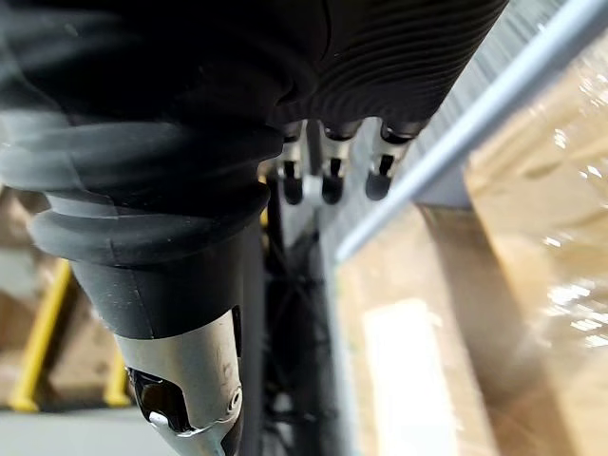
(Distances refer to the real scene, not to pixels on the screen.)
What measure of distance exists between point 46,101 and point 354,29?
0.195ft

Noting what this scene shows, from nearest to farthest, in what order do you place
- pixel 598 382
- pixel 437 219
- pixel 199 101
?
pixel 199 101, pixel 598 382, pixel 437 219

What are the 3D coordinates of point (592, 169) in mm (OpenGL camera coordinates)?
(141, 34, -134)

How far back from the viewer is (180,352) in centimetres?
6.5

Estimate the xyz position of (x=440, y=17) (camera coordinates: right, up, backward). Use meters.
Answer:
(0.033, 0.050, -0.064)

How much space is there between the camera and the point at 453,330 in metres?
0.19

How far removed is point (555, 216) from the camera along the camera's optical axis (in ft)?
0.48

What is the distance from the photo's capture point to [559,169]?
5.80 inches

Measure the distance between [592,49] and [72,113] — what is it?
0.748ft

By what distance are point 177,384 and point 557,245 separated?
181 mm

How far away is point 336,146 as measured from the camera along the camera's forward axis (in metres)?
0.13

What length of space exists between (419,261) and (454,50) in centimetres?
17.6

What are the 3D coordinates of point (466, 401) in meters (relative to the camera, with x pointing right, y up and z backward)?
(0.105, -0.099, -0.175)

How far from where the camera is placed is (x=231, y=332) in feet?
0.23

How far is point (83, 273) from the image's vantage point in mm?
55

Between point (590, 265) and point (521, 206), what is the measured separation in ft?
0.15

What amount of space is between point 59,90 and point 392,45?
0.07 meters

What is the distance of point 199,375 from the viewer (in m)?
0.07

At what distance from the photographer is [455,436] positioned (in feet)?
0.59

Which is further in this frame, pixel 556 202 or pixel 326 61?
pixel 556 202

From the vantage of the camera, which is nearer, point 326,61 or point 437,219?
point 326,61

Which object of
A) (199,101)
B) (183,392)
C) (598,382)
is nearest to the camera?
(199,101)

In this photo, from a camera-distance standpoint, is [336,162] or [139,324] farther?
[336,162]
